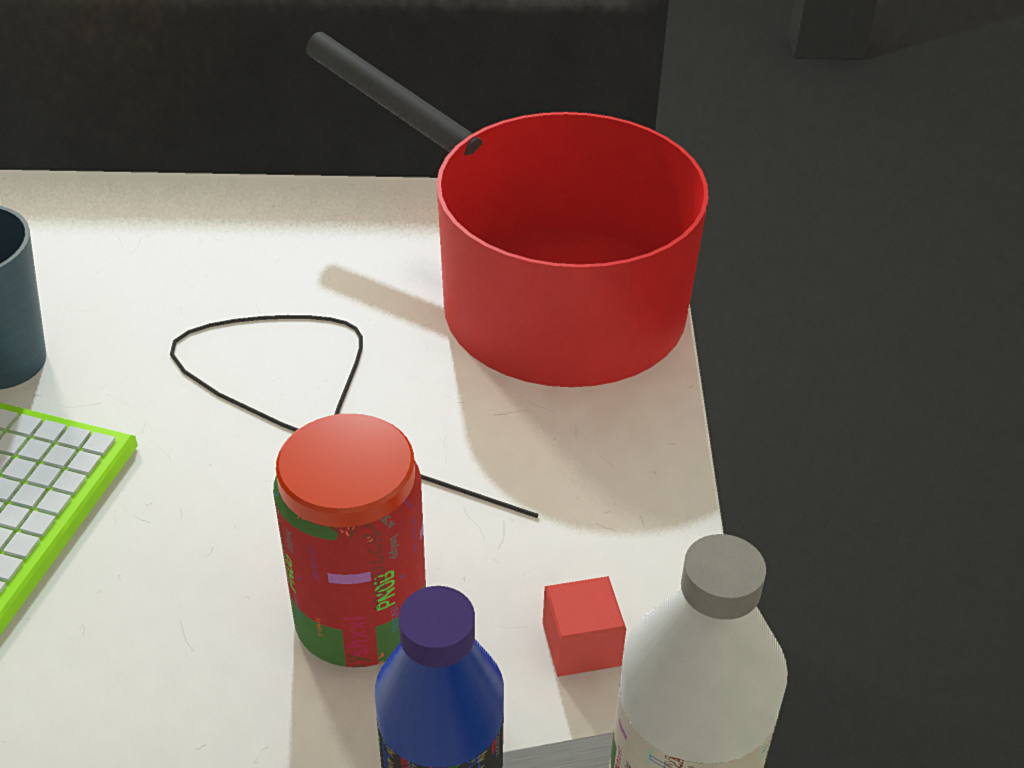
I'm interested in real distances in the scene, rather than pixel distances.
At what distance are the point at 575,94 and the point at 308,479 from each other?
2.544ft

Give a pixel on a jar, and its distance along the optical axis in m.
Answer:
[350,535], 0.693 m

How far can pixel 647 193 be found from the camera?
3.427 feet

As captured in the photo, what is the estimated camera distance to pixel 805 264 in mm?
2430

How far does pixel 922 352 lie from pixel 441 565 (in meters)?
1.615

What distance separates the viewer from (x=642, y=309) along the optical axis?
927mm

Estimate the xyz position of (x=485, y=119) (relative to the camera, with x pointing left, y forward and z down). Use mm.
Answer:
(28, 1385, -283)

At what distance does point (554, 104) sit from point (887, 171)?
1.489 metres

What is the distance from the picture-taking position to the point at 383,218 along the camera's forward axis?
1115 millimetres

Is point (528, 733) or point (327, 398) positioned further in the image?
point (327, 398)

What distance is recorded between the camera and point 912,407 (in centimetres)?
215.1

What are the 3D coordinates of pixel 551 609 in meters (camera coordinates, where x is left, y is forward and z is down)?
(-0.023, 0.766, 0.133)

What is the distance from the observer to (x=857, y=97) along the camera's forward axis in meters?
2.878

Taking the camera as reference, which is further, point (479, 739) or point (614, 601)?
point (614, 601)

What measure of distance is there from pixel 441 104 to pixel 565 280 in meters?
0.543

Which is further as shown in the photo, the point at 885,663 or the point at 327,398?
the point at 885,663

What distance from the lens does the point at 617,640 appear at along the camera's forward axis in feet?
2.502

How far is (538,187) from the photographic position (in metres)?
1.069
